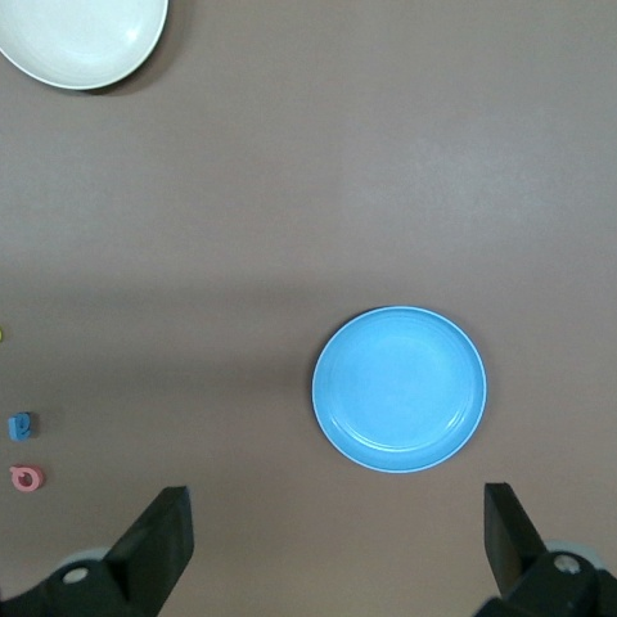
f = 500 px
[request] will need to grip the sky blue plate, how wide is it
In cm, please.
[reply] It's about 19.6 cm across.
[request] Where along the depth axis is the sky blue plate, counting from the camera? In cm, please.
[reply] It's roughly 58.1 cm from the lens.
